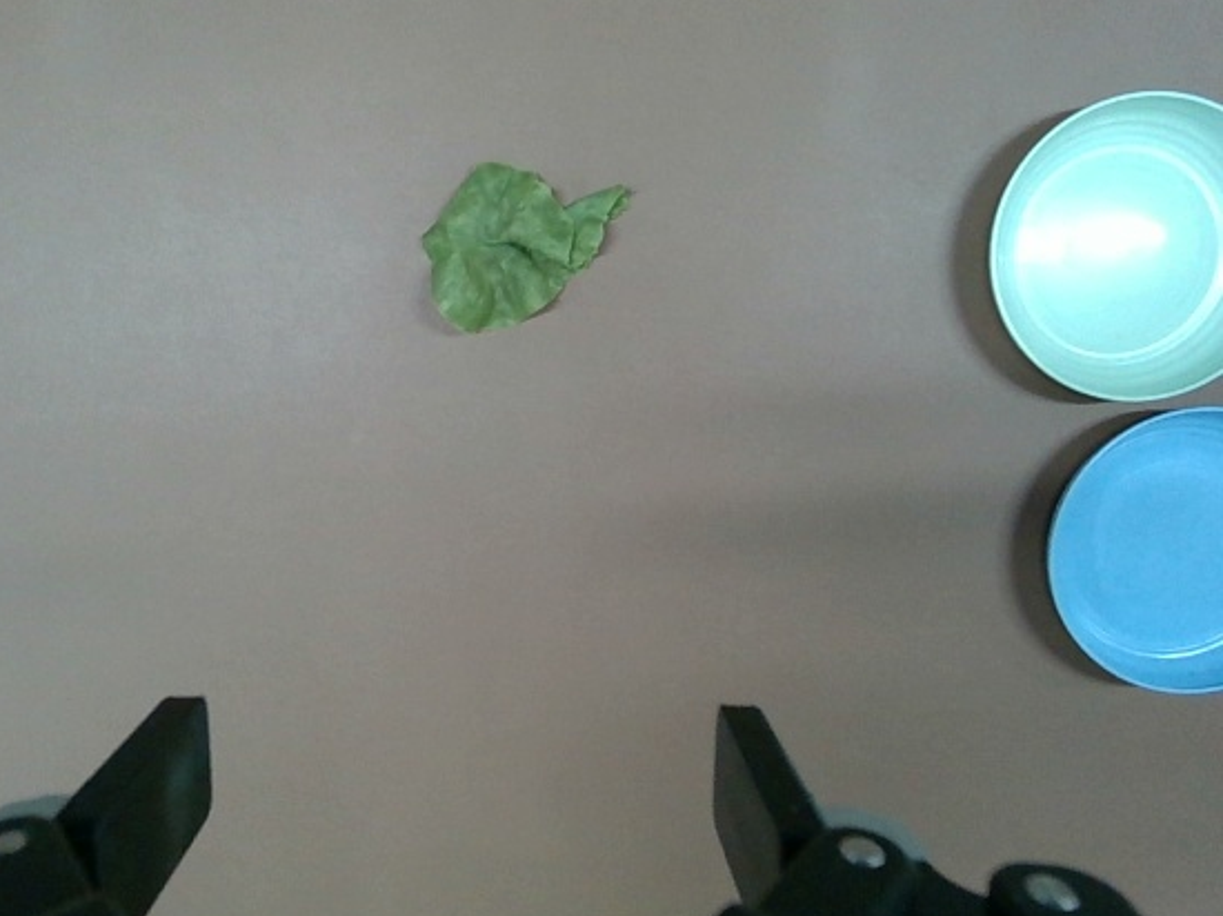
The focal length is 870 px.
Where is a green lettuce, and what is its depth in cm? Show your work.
Location: (512, 247)
Edge pixels: (452, 325), (552, 187)
Apparent size = sqrt((552 - 452)^2 + (325 - 187)^2) = 170 px
Real size: about 11.1 cm
Depth = focal length * real size / apparent size = 870 * 11.1 / 170 = 56.8 cm
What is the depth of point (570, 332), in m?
0.584
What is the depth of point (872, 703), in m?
0.605
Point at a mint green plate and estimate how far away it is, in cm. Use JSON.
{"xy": [1112, 245], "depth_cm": 56.7}
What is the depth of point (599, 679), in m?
0.605
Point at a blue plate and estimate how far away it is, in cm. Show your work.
Location: (1146, 545)
Edge pixels: (1134, 423), (1134, 685)
Apparent size = 685 - 423 = 262 px
Real size: about 18.0 cm
Depth = focal length * real size / apparent size = 870 * 18.0 / 262 = 59.8 cm
